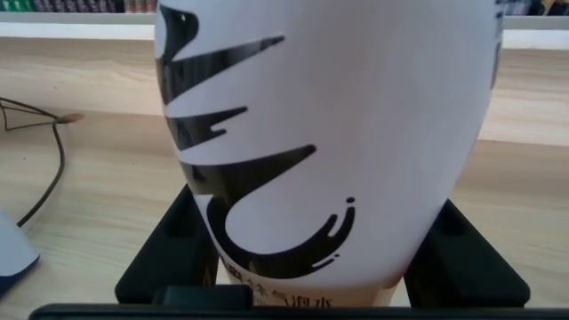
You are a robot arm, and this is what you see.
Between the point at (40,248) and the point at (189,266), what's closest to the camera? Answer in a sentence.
Of the point at (40,248) and the point at (189,266), nearest the camera position is the point at (189,266).

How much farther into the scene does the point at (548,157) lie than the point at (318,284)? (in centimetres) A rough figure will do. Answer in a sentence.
The point at (548,157) is farther from the camera than the point at (318,284) by 34 cm.

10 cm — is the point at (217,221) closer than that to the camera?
yes

